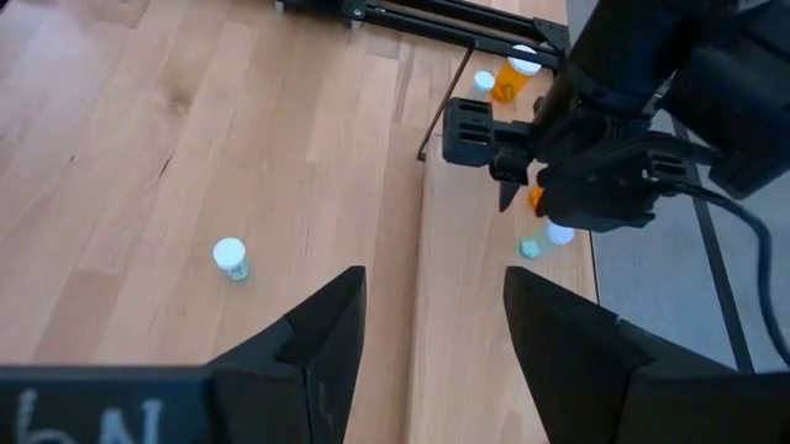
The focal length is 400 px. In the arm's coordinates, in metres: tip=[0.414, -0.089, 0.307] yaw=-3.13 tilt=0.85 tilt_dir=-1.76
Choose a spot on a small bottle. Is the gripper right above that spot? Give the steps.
Small bottle: pixel (484, 82)
Where the gripper would land: (334, 380)
Offset right in the image ≈ 0.156 m
Offset up in the image ≈ 0.344 m
Image right, in the arm's axes = (cos(yaw), sin(yaw)) = (cos(-3.13), sin(-3.13)) = (-1.000, -0.012)
Image up, in the arm's axes = (-sin(yaw), cos(yaw)) = (0.012, -1.000)
Move = offset right · image right + offset up · image up = 0.156 · (-1.000, -0.012) + 0.344 · (0.012, -1.000) = (-0.152, -0.346) m
Goal = tip + move = (0.414, -0.089) + (-0.152, -0.346) = (0.262, -0.435) m
Distance to move = √((-0.152)² + (-0.346)²) = 0.378 m
Lined up (within 0.02 m)? 0.378 ≥ 0.02, so no
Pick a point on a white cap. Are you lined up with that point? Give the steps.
White cap: pixel (228, 248)
Where the gripper would land: (334, 380)
Offset right in the image ≈ -0.105 m
Offset up in the image ≈ 0.101 m
Image right, in the arm's axes = (cos(yaw), sin(yaw)) = (cos(-3.13), sin(-3.13)) = (-1.000, -0.012)
Image up, in the arm's axes = (-sin(yaw), cos(yaw)) = (0.012, -1.000)
Move = offset right · image right + offset up · image up = -0.105 · (-1.000, -0.012) + 0.101 · (0.012, -1.000) = (0.106, -0.100) m
Goal = tip + move = (0.414, -0.089) + (0.106, -0.100) = (0.520, -0.189) m
Distance to move = √(0.106² + (-0.100)²) = 0.146 m
Lined up (within 0.02 m)? 0.146 ≥ 0.02, so no
